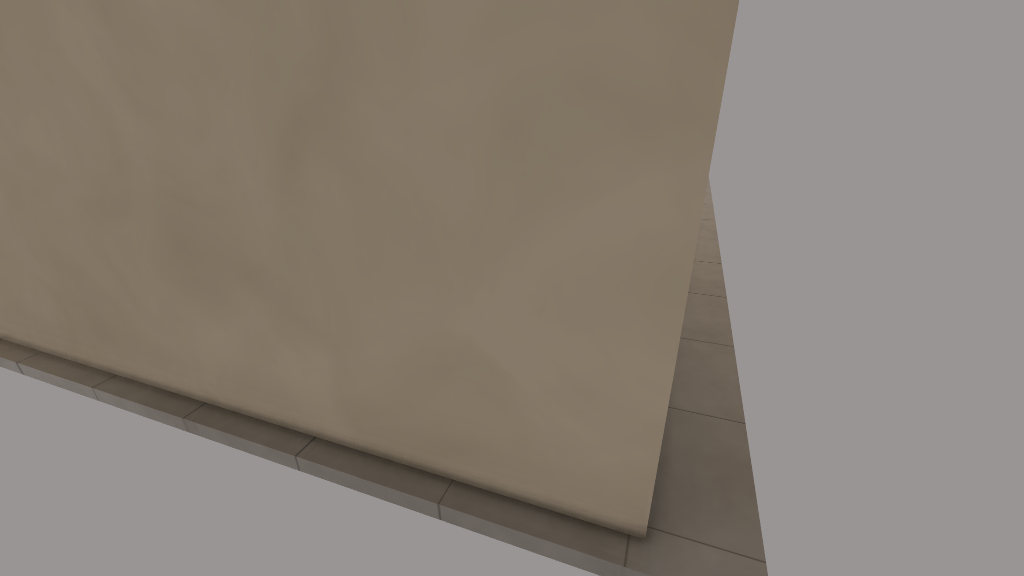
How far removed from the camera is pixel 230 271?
3.284 feet

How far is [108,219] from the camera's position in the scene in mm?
1085

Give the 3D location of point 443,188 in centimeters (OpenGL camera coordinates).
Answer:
(-11.2, 16.3, -72.3)

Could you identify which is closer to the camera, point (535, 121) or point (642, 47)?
point (642, 47)

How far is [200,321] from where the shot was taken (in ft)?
3.68

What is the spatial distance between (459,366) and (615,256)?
0.39m

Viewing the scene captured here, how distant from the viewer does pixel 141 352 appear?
50.94 inches

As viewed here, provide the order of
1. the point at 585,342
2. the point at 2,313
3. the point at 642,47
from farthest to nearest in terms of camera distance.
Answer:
1. the point at 2,313
2. the point at 585,342
3. the point at 642,47

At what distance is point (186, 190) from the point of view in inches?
37.15

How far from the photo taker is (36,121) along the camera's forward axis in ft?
3.38

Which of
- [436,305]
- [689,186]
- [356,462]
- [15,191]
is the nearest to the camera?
[689,186]

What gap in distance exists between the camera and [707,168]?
1.886 ft

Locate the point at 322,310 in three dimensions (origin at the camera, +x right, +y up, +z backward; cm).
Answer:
(-40.6, -4.8, -94.5)

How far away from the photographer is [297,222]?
34.16 inches

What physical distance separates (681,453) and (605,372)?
49.2 centimetres

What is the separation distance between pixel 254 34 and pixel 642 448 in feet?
3.19

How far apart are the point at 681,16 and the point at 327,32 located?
51.9 cm

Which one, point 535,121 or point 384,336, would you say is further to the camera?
point 384,336

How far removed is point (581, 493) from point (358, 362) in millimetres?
547

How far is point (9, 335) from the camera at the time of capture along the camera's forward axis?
1.58 metres

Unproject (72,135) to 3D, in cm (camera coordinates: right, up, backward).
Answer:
(-100.1, 34.7, -100.4)

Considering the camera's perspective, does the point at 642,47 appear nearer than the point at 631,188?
Yes

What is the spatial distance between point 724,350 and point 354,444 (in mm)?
1193
